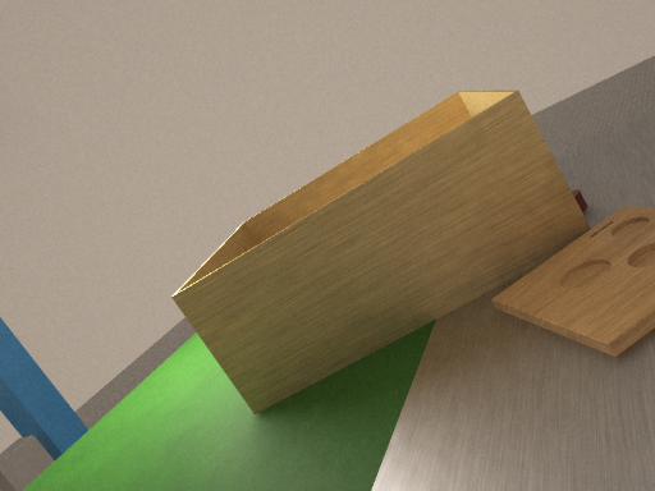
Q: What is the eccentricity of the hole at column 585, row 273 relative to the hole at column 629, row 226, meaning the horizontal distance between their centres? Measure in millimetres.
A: 63mm.
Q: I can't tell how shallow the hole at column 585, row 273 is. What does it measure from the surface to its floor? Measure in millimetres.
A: 4mm.
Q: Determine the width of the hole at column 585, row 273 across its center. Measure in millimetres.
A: 36mm.
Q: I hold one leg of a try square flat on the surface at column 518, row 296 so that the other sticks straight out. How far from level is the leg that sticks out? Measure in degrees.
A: 90 deg.
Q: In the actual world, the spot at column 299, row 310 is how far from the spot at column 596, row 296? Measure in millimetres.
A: 247mm.
